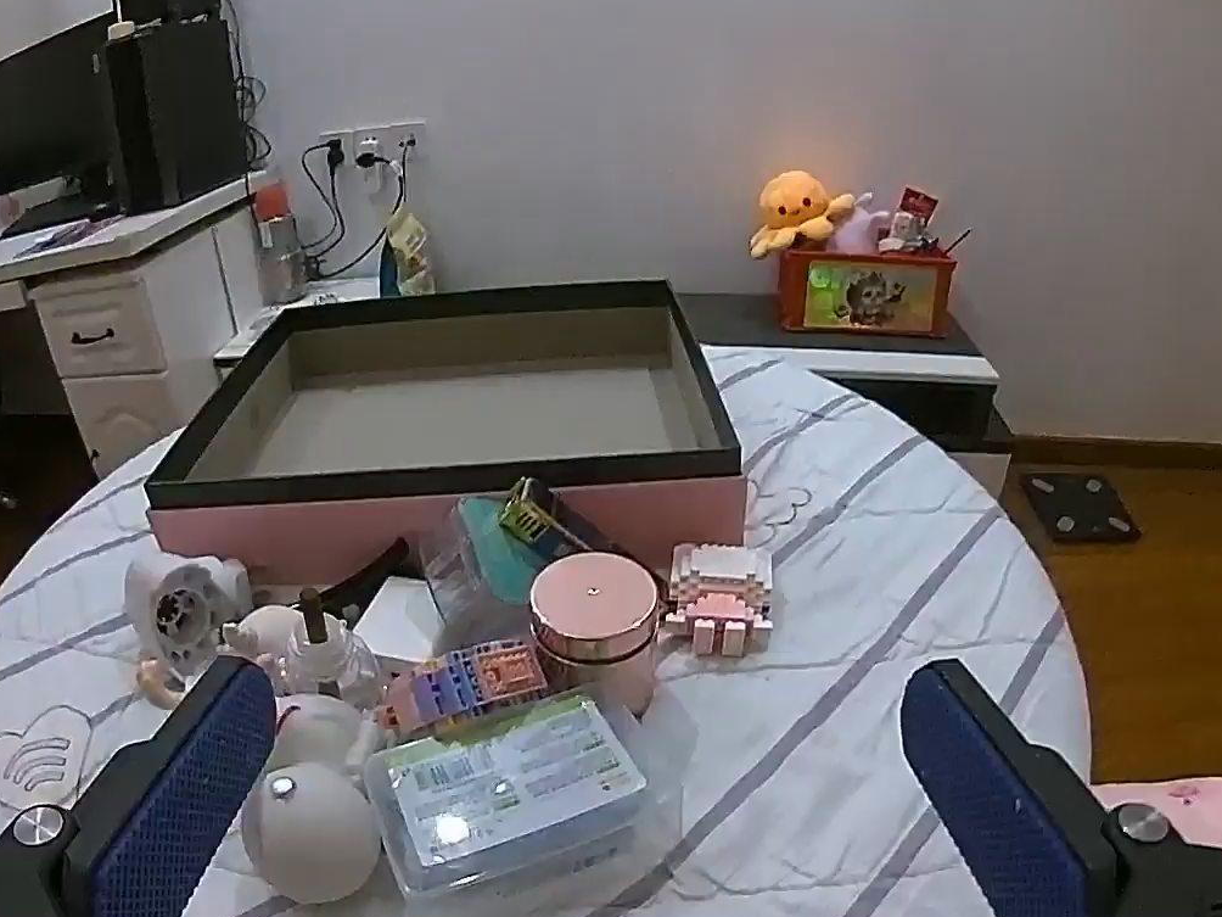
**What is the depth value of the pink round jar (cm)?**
25.3 cm.

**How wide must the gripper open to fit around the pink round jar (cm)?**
4.2 cm.

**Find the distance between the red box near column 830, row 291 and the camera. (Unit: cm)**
131.5 cm.

